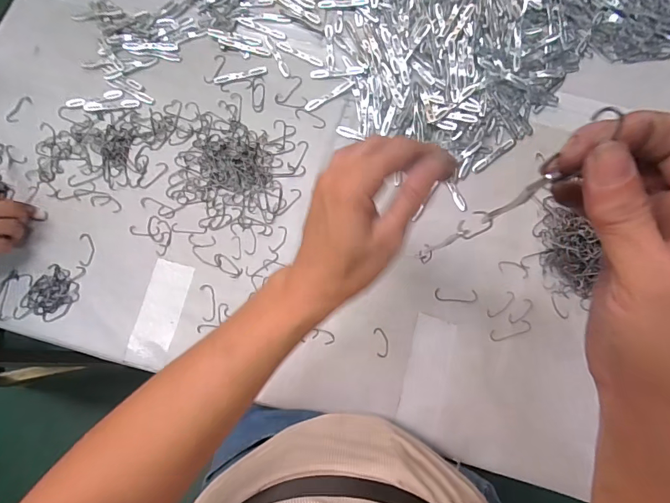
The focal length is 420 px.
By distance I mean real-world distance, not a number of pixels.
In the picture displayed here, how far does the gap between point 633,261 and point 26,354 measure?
119.9 cm

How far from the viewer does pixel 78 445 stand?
26.2 centimetres

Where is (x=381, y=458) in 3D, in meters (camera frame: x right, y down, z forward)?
(0.038, 0.168, 0.338)

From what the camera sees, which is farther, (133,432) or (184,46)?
(184,46)

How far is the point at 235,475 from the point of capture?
37.7cm

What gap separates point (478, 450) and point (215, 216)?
395mm

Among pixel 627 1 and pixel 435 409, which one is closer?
pixel 435 409

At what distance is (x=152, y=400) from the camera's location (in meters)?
0.26

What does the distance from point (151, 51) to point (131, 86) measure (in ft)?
0.18

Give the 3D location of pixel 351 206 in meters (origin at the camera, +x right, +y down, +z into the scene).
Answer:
(0.010, -0.025, 0.234)

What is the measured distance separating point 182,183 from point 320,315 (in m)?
0.34

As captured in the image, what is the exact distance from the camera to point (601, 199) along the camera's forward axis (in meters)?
0.15

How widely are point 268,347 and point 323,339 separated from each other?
22.1cm

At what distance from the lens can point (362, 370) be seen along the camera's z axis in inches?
18.27

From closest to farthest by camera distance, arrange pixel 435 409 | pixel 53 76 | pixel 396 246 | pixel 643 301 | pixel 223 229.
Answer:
pixel 643 301
pixel 396 246
pixel 435 409
pixel 223 229
pixel 53 76

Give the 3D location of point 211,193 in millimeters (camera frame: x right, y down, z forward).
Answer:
(-148, -70, 517)

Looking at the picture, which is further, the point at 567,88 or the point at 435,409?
the point at 567,88

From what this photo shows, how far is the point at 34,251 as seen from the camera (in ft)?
1.69

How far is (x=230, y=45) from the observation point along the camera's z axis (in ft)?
1.84

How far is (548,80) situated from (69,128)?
2.001ft

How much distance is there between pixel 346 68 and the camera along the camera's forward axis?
1.785 ft

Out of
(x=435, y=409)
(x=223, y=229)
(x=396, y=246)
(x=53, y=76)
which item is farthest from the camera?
(x=53, y=76)

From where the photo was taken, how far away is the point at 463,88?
0.52 meters
